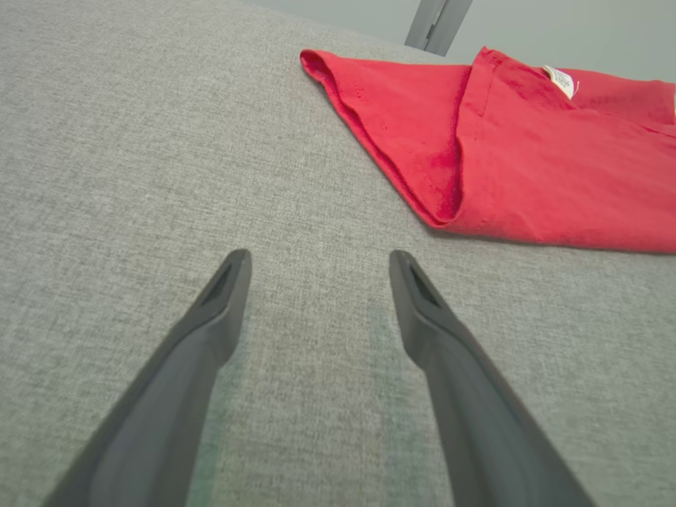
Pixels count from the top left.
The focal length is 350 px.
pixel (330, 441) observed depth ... 9.8 centimeters
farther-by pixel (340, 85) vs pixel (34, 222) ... 8.5 centimeters
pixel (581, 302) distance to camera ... 15.1 centimeters
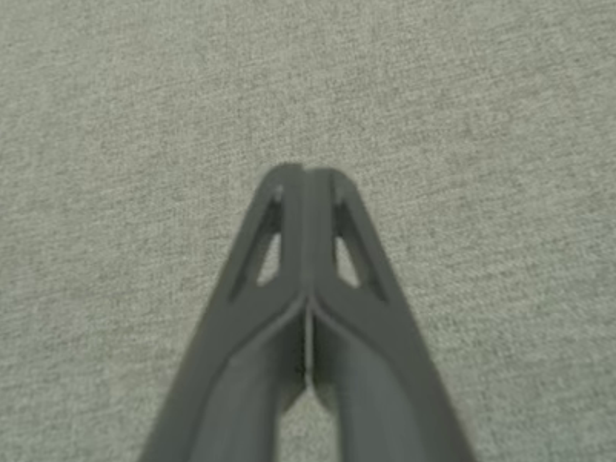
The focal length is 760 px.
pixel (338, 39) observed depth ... 22.3 centimeters
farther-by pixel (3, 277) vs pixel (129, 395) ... 3.1 centimeters
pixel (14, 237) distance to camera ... 21.1 centimeters
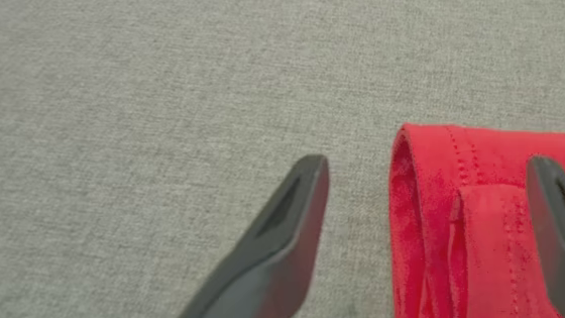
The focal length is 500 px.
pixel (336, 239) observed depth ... 15.3 centimeters
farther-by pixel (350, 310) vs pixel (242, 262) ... 5.8 centimeters
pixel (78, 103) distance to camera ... 20.9 centimeters
